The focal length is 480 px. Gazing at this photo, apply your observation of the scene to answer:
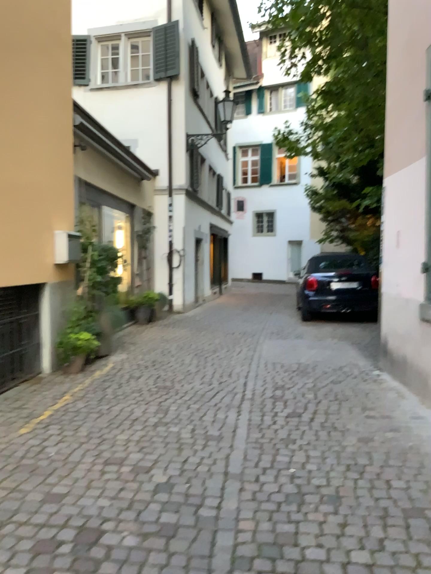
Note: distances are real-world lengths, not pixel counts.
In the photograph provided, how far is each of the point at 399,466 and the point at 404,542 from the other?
0.80 metres

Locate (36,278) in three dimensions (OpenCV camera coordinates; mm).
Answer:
(-1739, -26, 4680)

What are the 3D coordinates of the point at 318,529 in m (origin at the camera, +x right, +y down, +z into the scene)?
(0.49, 1.17, 2.26)

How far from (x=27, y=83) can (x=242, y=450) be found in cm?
374

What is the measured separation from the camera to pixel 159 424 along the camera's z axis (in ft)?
12.0

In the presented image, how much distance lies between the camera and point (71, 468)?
113 inches

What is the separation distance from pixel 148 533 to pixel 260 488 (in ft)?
2.32

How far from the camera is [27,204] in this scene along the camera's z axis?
4.50 m

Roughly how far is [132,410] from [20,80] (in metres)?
3.08

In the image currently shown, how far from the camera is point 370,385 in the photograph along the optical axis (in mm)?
4633

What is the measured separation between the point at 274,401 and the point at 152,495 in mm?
1877

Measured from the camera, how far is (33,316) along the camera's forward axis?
4773mm

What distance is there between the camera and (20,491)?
102 inches

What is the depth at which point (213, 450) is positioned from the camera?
3.17 meters

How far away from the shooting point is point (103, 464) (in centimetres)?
294

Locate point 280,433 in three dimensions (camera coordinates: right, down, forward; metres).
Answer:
(0.48, 1.11, 3.50)

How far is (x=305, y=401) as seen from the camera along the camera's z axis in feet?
13.8
